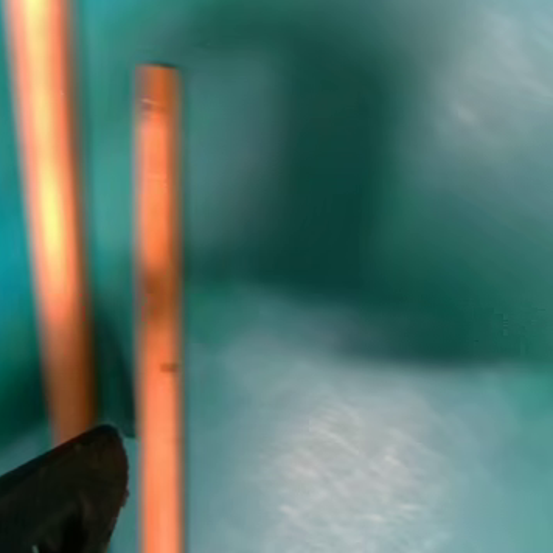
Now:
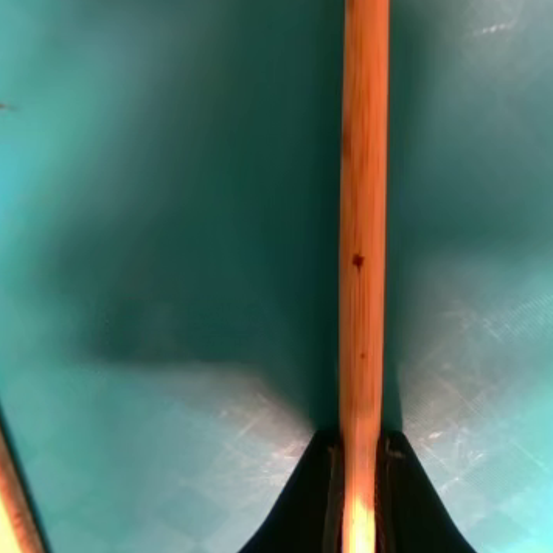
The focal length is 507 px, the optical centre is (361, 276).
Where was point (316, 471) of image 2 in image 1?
on the gripper
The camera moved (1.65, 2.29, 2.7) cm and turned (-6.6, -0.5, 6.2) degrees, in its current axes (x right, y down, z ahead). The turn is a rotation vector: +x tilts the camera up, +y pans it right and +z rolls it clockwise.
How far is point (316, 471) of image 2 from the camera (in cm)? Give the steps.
Same point in image 1: it moves with the camera, so can't triangulate
Depth ≈ 7.5 cm
